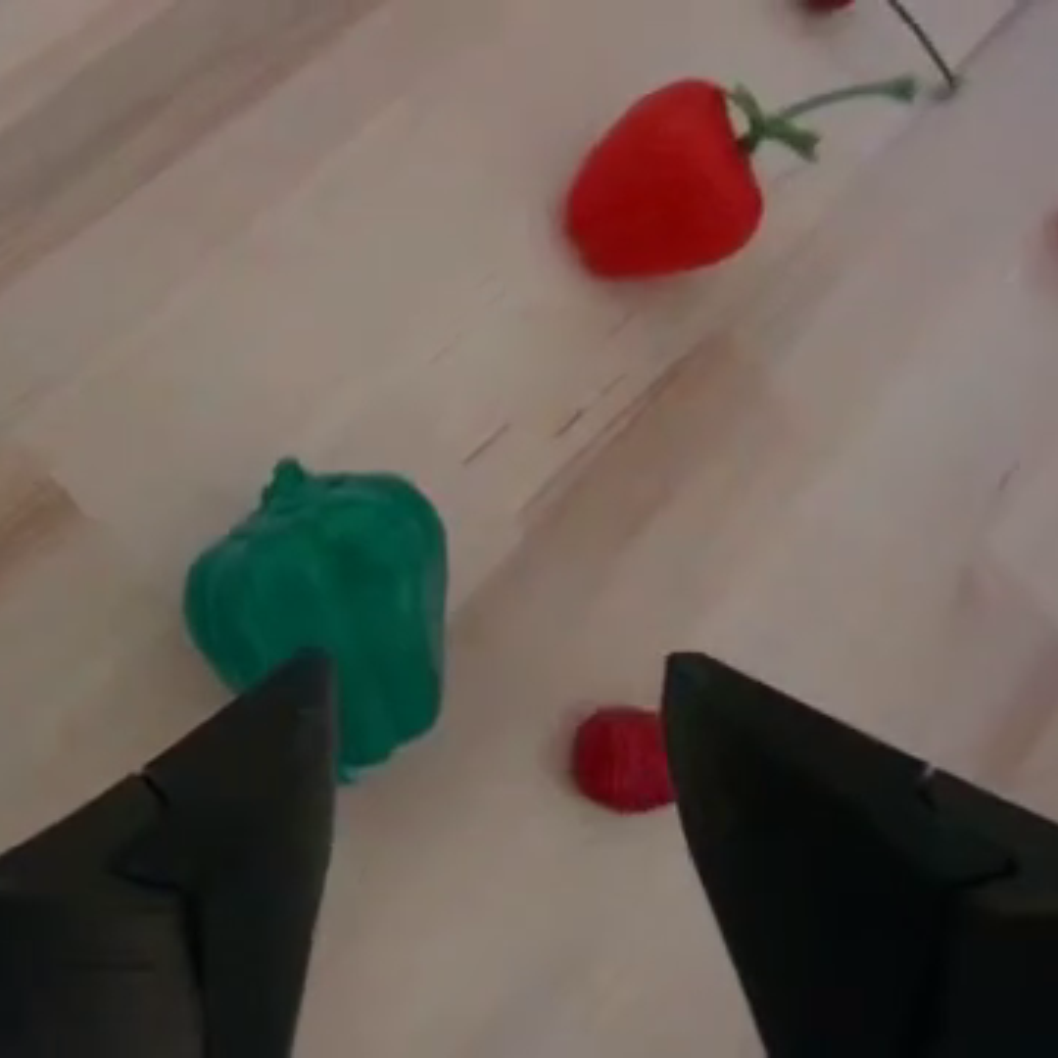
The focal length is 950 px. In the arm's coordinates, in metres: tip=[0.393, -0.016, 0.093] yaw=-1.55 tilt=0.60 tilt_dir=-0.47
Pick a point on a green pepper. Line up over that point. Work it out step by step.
Green pepper: pixel (324, 601)
Where the gripper would land: (361, 703)
Error right in the picture ≈ -0.009 m
Error up in the picture ≈ 0.017 m
Picture right, in the arm's axes = (cos(yaw), sin(yaw)) = (cos(-1.55), sin(-1.55)) = (0.021, -1.000)
Picture up, in the arm's axes = (-sin(yaw), cos(yaw)) = (1.000, 0.021)
Move = error right * picture right + error up * picture up = -0.009 * (0.021, -1.000) + 0.017 * (1.000, 0.021) = (0.017, 0.009) m
Goal = tip + move = (0.393, -0.016) + (0.017, 0.009) = (0.410, -0.007) m
Length of the move = sqrt(0.017^2 + 0.009^2) = 0.019 m
Lined up already (within 0.02 m)? 0.019 < 0.02, so yes
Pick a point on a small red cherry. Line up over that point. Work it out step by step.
Small red cherry: pixel (624, 756)
Where the gripper would land: (361, 703)
Error right in the picture ≈ 0.064 m
Error up in the picture ≈ -0.011 m
Picture right, in the arm's axes = (cos(yaw), sin(yaw)) = (cos(-1.55), sin(-1.55)) = (0.021, -1.000)
Picture up, in the arm's axes = (-sin(yaw), cos(yaw)) = (1.000, 0.021)
Move = error right * picture right + error up * picture up = 0.064 * (0.021, -1.000) + (-0.011) * (1.000, 0.021) = (-0.010, -0.064) m
Goal = tip + move = (0.393, -0.016) + (-0.010, -0.064) = (0.383, -0.080) m
Length of the move = sqrt((-0.010)^2 + (-0.064)^2) = 0.065 m
Lined up already (within 0.02 m)? 0.065 >= 0.02, so no
